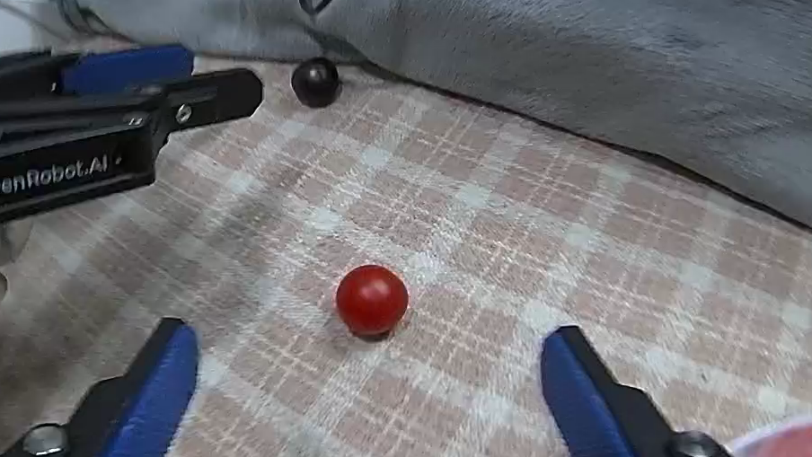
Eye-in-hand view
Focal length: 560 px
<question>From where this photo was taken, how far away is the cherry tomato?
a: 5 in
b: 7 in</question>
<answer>b</answer>
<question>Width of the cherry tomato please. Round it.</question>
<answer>1 in</answer>
